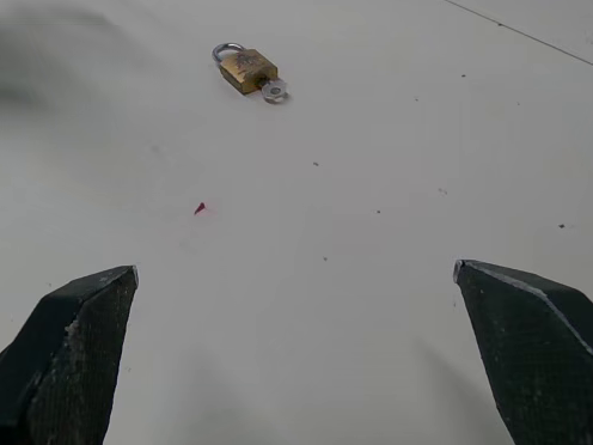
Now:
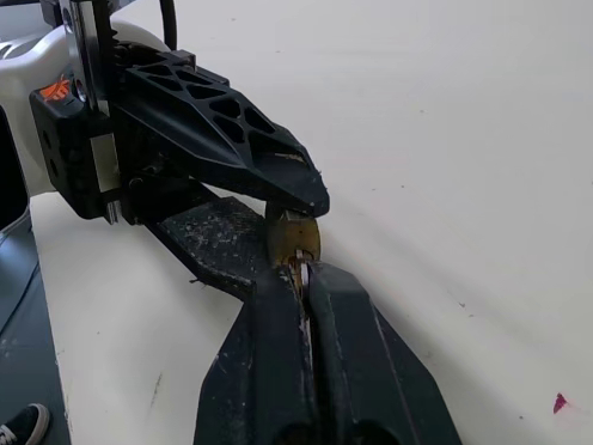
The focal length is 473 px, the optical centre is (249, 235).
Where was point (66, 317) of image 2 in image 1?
out of view
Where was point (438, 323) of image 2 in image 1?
[142, 181]
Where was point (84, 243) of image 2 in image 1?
out of view
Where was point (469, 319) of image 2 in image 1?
[166, 178]
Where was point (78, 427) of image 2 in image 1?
out of view
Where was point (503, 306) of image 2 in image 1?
[194, 169]
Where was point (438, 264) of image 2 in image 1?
[153, 139]
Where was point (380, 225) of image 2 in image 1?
[115, 109]
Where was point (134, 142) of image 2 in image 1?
out of view
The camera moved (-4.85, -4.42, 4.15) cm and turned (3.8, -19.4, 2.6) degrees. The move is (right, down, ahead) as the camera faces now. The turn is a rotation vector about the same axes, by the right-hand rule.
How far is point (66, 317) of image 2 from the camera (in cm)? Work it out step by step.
Same point in image 1: out of view, so can't triangulate
Depth ≈ 24.8 cm
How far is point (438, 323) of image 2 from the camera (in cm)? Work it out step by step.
Same point in image 1: (142, 181)
Lens distortion: small
Without the rotation = (142, 181) rotated by (-3.8, 19.4, -2.6) degrees = (303, 215)
Disparity in x = 303 − 438 = -135 px
Pixels from centre = 303 − 249 = 54 px
Depth = (focal length × move right − pixels from centre × move ahead) / disparity = (473 × (-4.85) − 54 × 4.15) / (-135) = (-2294.05 − 224.1) / (-135) = -2518.15 / (-135) = 18.7 cm
